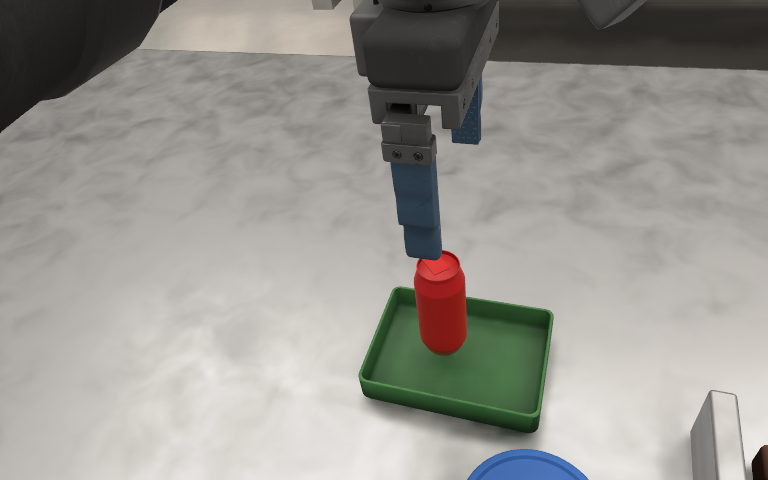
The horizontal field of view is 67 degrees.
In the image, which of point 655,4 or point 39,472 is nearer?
point 39,472

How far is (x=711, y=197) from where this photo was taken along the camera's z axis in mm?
638

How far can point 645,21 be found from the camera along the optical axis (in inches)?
118.11

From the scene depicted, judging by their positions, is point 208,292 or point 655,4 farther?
point 655,4

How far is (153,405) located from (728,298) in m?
0.535

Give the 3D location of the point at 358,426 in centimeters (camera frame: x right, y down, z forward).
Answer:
(-2.1, 15.6, 48.7)

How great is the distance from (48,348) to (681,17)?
10.769ft

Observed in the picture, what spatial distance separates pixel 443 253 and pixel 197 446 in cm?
26.4

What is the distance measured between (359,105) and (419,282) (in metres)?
0.495

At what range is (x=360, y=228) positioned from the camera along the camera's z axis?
0.670 meters

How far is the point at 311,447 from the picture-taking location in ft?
1.568

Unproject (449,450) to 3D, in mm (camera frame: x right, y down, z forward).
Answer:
(52, 167, 462)

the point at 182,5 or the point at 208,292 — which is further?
the point at 182,5

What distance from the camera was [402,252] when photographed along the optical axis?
0.632 metres

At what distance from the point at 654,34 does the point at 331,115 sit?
260.8 cm

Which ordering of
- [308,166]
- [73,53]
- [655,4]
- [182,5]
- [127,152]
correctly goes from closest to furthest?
[73,53], [308,166], [127,152], [655,4], [182,5]

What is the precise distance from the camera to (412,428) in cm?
48.0

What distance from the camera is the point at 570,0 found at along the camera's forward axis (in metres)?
3.299

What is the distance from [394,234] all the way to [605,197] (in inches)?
9.54

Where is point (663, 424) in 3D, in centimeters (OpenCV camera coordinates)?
(21.9, 14.5, 45.7)

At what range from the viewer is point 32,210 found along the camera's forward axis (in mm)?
774

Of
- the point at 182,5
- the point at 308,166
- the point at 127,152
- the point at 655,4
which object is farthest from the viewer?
the point at 182,5

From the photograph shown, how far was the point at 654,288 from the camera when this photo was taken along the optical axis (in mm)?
556
